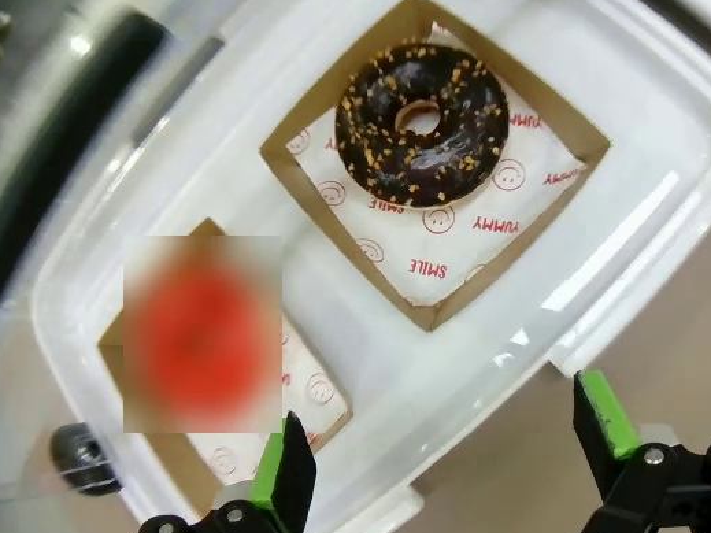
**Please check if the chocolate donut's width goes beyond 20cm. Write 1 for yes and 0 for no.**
0

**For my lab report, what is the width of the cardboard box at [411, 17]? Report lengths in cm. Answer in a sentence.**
That'd be about 14.9cm.

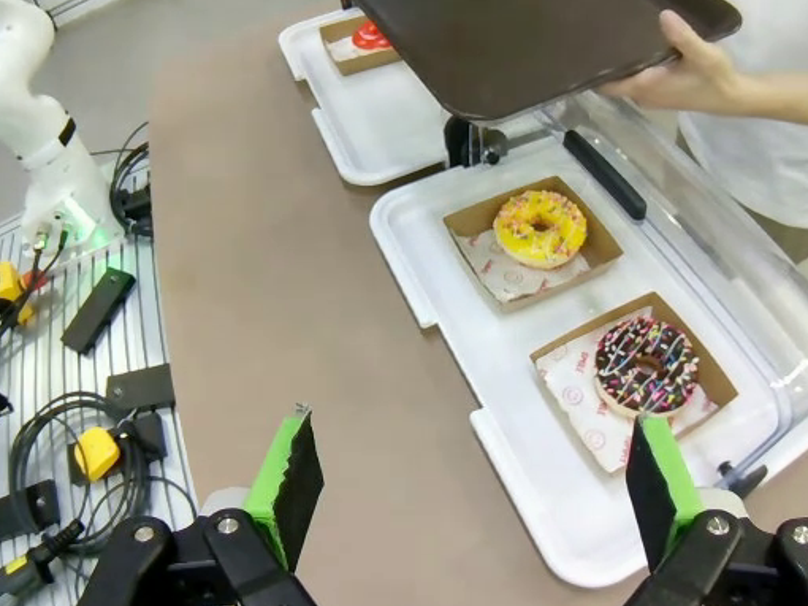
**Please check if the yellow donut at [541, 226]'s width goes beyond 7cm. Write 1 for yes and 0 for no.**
1

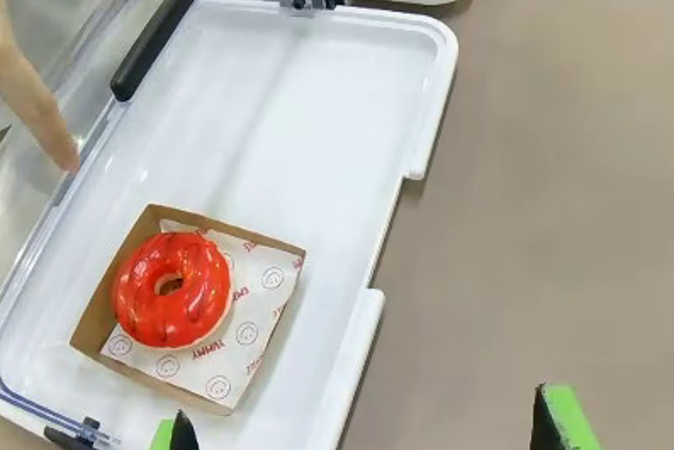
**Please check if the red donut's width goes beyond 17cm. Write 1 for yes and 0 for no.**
0

